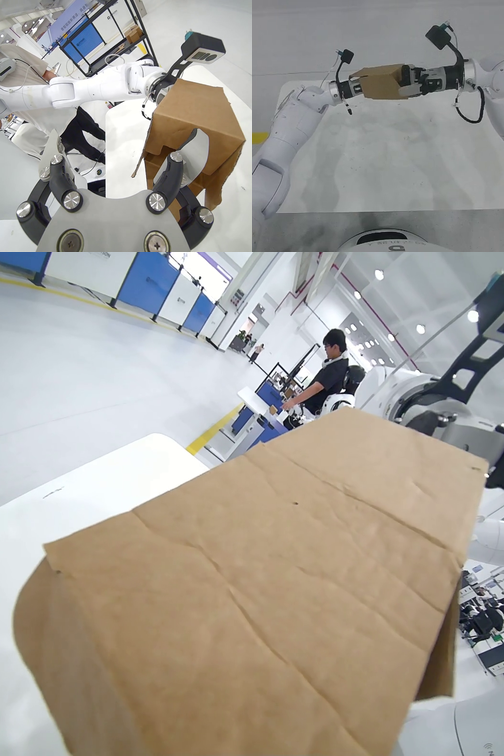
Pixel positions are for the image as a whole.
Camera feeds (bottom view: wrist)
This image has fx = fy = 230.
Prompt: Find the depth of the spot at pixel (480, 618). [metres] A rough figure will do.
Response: 4.5 m

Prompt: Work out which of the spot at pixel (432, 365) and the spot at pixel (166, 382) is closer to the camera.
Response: the spot at pixel (166, 382)

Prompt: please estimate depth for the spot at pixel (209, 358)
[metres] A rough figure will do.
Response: 5.3 m

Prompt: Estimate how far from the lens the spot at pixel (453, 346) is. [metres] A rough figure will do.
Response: 5.1 m

